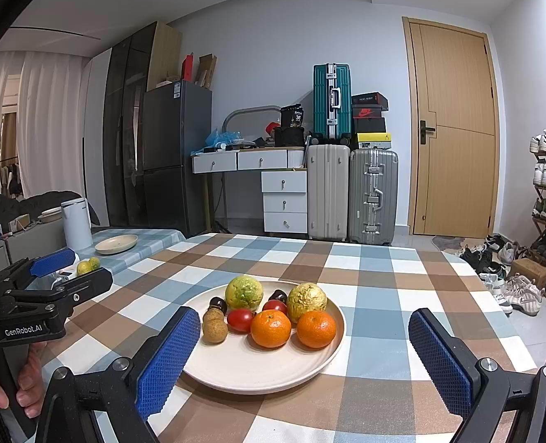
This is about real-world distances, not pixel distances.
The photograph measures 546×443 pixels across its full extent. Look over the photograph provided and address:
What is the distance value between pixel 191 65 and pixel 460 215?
3509 millimetres

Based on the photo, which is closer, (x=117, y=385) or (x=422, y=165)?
(x=117, y=385)

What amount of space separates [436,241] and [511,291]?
1514mm

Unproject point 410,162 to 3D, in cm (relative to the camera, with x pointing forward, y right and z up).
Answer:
(238.3, 145.1, 66.2)

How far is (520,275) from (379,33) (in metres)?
2.704

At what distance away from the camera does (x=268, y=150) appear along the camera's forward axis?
204.7cm

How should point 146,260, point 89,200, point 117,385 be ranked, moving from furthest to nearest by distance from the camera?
point 89,200
point 146,260
point 117,385

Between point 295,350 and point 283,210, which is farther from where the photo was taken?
point 283,210

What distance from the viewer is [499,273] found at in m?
1.101

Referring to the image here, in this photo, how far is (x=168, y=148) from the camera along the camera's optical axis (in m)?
2.297

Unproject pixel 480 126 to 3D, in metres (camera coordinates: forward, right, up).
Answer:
(2.019, 2.298, 1.163)

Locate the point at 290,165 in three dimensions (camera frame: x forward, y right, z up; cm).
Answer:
(203.4, 13.7, 45.8)

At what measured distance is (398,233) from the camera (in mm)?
2580

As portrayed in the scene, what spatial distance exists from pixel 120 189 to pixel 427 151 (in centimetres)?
367.5

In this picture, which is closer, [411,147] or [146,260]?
[146,260]

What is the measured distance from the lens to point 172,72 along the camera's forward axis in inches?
99.92

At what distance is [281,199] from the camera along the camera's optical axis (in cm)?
213.6

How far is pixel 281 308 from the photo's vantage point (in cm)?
29.5

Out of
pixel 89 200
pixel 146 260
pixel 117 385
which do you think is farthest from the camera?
pixel 89 200

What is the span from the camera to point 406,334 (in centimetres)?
25.2

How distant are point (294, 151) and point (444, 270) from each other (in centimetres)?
173.3

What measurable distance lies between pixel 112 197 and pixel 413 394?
11.923ft

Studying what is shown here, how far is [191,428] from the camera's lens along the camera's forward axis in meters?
0.150
